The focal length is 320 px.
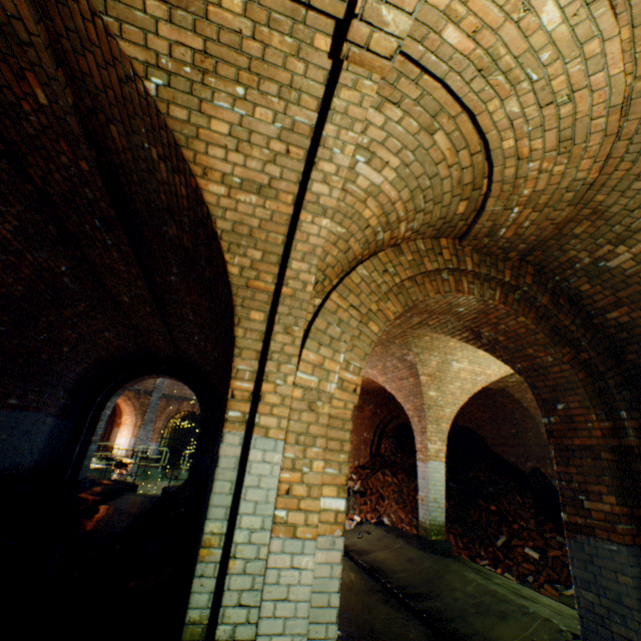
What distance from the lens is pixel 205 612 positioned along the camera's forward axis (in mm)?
2324

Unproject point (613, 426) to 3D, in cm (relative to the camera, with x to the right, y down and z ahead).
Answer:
(357, 129, 390)

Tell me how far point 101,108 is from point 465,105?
3088 mm

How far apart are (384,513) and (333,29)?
11.8 metres

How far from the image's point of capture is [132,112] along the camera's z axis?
272cm

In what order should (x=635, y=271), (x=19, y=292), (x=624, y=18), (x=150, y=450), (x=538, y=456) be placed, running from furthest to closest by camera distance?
(x=150, y=450)
(x=538, y=456)
(x=19, y=292)
(x=635, y=271)
(x=624, y=18)

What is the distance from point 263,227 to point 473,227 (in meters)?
2.36

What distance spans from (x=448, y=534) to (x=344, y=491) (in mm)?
8412

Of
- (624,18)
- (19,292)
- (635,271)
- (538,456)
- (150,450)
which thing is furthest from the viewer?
(150,450)

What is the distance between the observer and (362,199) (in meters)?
3.01

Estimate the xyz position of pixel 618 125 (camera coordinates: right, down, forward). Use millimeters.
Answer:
(2261, -1478, 2432)

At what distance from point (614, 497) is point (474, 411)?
9.23 m

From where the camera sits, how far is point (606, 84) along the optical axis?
7.20 feet

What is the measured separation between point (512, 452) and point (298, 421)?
11.6m

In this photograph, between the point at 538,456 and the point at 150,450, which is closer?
the point at 538,456

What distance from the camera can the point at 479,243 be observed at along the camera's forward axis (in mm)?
3863

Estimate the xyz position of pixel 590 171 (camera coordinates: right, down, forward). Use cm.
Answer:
(237, -131, 281)

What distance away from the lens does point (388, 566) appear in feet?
22.5

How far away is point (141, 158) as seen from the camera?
318 centimetres

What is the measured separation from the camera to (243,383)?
9.50 ft

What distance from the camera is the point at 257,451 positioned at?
101 inches

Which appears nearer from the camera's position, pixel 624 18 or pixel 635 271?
pixel 624 18
